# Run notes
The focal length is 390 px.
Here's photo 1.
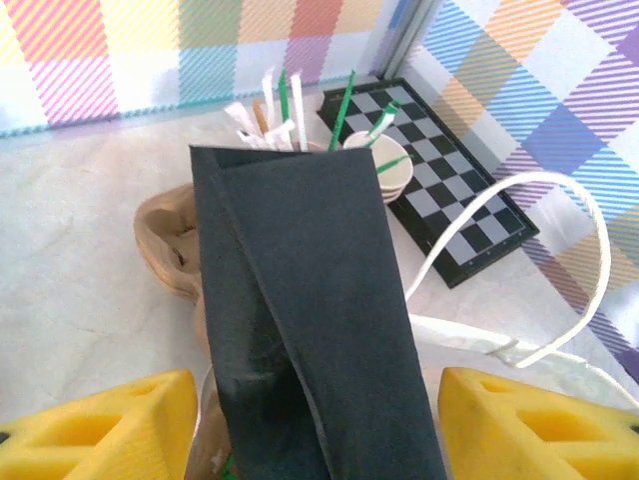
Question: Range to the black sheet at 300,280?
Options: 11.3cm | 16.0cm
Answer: 11.3cm

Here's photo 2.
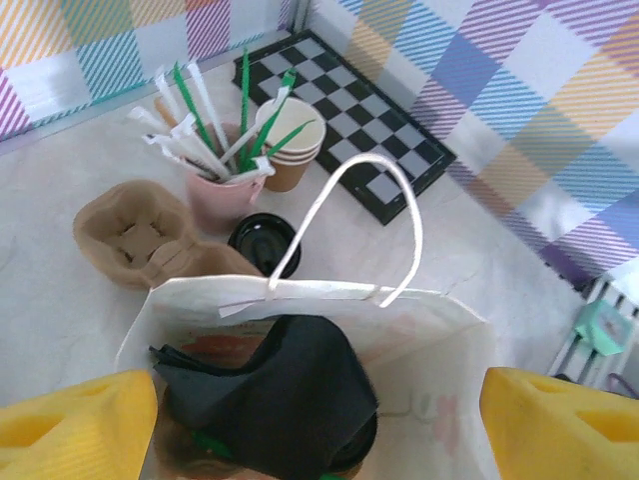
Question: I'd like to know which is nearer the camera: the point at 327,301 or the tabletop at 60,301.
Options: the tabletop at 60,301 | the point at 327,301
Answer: the point at 327,301

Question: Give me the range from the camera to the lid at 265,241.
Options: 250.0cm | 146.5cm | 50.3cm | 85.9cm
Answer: 50.3cm

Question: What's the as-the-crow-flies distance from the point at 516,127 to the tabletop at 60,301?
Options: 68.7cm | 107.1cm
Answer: 68.7cm

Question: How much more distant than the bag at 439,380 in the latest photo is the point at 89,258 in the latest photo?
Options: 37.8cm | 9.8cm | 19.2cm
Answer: 9.8cm

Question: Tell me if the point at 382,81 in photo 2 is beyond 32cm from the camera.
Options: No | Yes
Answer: Yes

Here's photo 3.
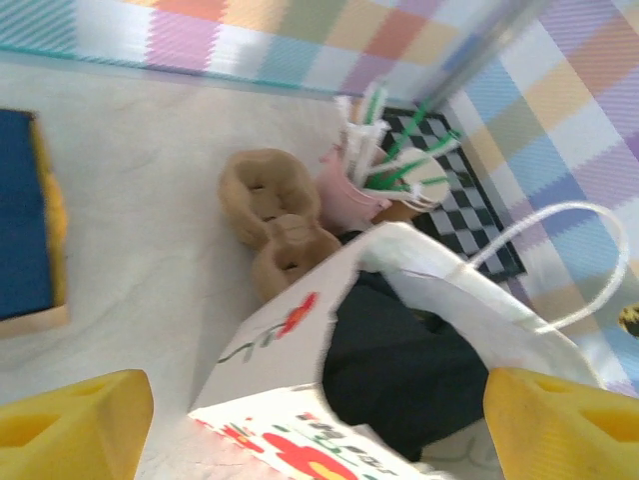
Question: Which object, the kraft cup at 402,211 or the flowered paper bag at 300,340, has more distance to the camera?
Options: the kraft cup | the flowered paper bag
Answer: the kraft cup

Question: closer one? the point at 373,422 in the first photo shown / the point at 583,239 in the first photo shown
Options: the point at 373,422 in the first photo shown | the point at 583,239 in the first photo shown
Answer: the point at 373,422 in the first photo shown

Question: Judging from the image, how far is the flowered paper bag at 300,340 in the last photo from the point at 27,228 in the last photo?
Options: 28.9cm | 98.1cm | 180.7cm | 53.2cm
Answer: 28.9cm

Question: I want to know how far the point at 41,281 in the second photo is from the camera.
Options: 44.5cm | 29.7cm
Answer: 44.5cm

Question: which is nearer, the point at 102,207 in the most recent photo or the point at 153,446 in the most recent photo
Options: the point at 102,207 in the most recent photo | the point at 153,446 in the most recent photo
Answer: the point at 153,446 in the most recent photo

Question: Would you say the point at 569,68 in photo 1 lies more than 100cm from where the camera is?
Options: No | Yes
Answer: No

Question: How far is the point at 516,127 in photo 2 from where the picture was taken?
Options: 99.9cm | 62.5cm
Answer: 62.5cm

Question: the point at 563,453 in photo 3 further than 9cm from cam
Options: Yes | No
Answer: No

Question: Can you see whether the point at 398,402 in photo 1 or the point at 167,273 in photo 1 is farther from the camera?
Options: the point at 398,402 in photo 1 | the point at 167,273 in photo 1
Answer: the point at 167,273 in photo 1

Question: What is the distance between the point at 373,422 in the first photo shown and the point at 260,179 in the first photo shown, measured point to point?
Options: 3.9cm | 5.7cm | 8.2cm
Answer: 8.2cm

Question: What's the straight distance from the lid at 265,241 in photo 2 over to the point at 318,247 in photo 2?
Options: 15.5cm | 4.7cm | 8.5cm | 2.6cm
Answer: 8.5cm

